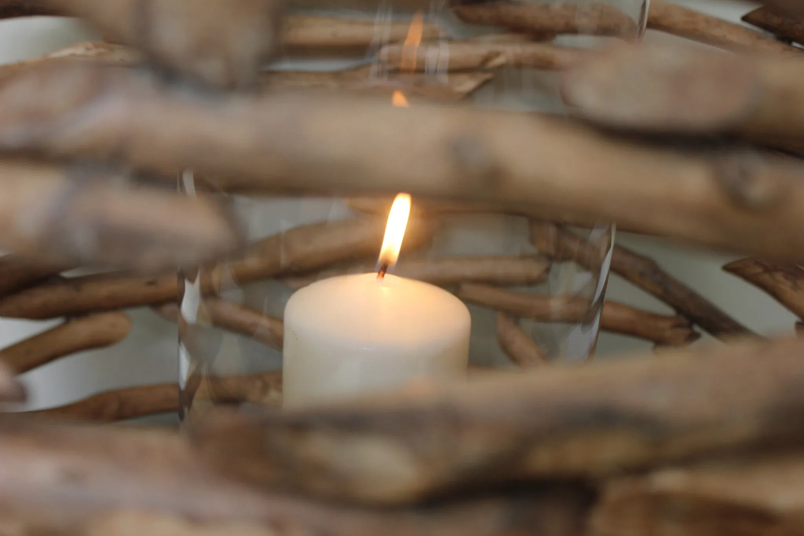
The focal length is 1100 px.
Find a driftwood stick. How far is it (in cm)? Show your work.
Position in the image: (454, 271)
Edges: (282, 280), (547, 268)
Apparent span = √((547 - 282)² + (280 - 268)²) = 265 px
Real span ≈ 11.1 cm
Depth = focal length × real span / apparent span = 1100 × 11.1 / 265 = 46.1 cm
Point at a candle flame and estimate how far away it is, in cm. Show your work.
Position in the image: (394, 233)
Edges: (381, 278), (404, 194)
Apparent span = √((404 - 381)² + (278 - 194)²) = 87 px
Real span ≈ 3.2 cm
Depth = focal length × real span / apparent span = 1100 × 3.2 / 87 = 40.5 cm
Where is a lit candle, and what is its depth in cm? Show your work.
Position in the image: (372, 330)
Edges: (284, 365), (456, 297)
Apparent span = √((456 - 284)² + (365 - 297)²) = 185 px
Real span ≈ 6.5 cm
Depth = focal length × real span / apparent span = 1100 × 6.5 / 185 = 38.6 cm
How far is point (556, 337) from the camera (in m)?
0.436
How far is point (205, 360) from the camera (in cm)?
41.6
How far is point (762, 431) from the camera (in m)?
0.271
